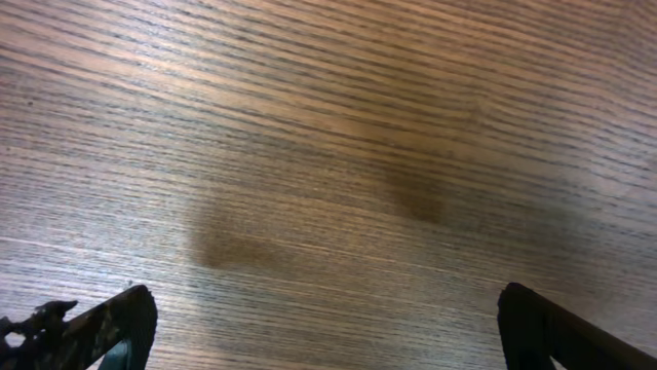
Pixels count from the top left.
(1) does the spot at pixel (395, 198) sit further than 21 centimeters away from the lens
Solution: Nope
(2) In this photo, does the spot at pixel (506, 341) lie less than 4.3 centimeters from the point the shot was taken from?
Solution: Nope
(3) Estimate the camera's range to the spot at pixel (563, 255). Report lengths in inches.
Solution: Looks like 4.9 inches.
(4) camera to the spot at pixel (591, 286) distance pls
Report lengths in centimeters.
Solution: Its depth is about 12.8 centimeters.
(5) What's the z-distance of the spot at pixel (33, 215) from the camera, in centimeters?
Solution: Around 11.0 centimeters.
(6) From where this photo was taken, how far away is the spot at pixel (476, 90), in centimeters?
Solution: Looks like 10.9 centimeters.
